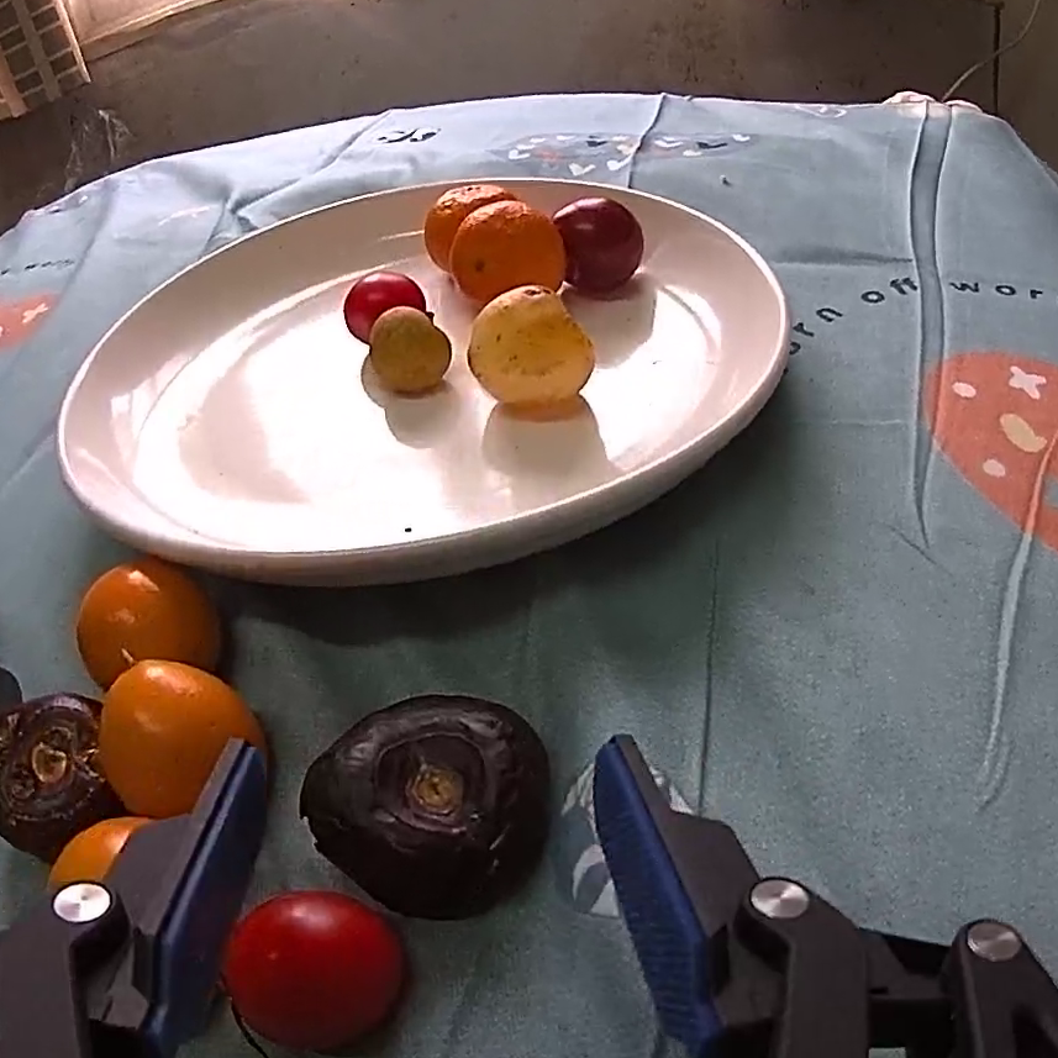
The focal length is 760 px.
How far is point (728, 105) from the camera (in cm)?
46.6
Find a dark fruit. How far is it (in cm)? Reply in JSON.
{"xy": [427, 801], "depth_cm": 13.5}
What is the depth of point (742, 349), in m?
0.218
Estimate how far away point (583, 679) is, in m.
0.166
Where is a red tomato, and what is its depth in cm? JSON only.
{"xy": [310, 963], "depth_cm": 11.4}
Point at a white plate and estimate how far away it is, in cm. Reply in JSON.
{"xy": [229, 433], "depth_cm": 26.2}
